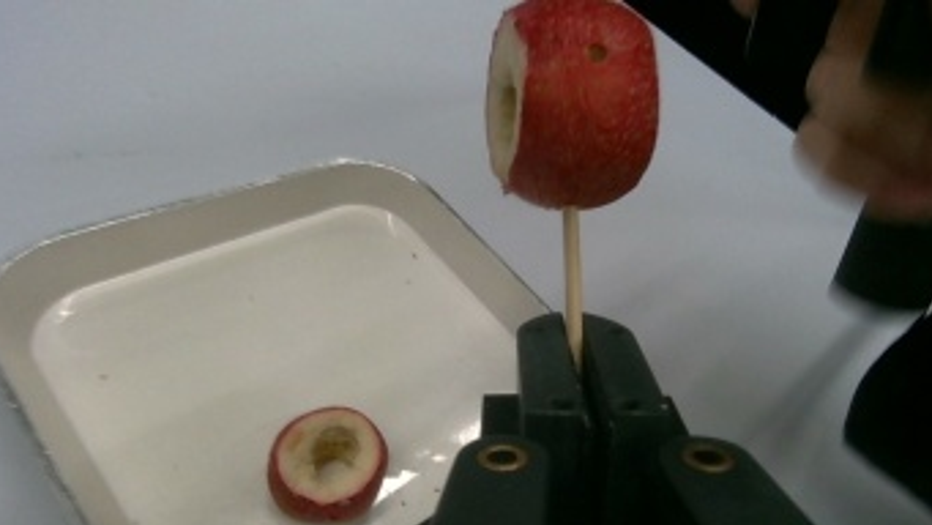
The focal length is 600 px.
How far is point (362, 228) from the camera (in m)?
0.239
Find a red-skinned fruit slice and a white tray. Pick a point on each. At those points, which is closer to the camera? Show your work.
Red-skinned fruit slice: at (329, 449), depth ≈ 16.3 cm
White tray: at (302, 293), depth ≈ 21.0 cm
Depths: 16.3 < 21.0
Closer: red-skinned fruit slice
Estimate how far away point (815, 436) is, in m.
0.253
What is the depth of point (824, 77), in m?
0.142
